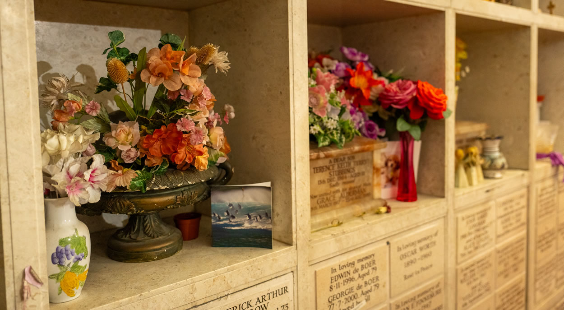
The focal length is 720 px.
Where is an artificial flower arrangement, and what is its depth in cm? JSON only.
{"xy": [140, 127], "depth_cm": 139.6}
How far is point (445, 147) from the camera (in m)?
1.909
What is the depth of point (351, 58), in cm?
193.7
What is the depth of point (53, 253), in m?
1.248
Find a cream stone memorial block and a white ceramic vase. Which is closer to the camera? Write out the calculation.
Cream stone memorial block: at (417, 257), depth ≈ 184.2 cm
White ceramic vase: at (66, 250), depth ≈ 125.4 cm
Compare the depths: 125.4 < 184.2
Closer: white ceramic vase
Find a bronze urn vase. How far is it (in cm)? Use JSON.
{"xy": [148, 208], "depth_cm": 139.3}
